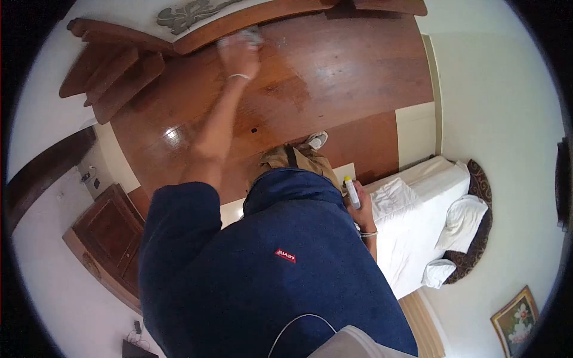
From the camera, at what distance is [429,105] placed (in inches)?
48.72

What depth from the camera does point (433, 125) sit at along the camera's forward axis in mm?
1335

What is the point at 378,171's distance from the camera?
1.462 m

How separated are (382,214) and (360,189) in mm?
701

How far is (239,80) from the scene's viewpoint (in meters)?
0.403

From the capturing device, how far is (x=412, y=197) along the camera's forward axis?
1.069 meters

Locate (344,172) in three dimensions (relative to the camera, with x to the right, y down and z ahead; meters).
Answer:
(0.472, -0.106, 1.535)

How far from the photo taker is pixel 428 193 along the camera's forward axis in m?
1.036

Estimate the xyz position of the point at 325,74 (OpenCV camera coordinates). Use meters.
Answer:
(0.110, -0.341, 0.484)

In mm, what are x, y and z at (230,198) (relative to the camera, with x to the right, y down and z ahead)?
(-389, 86, 1180)

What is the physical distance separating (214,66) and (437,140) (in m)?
2.007

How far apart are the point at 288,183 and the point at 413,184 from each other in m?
1.160

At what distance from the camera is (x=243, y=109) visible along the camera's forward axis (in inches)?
20.16

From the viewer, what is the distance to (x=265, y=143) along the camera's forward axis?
57.5cm

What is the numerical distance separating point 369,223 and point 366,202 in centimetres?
5.7

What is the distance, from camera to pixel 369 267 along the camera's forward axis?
0.816 ft
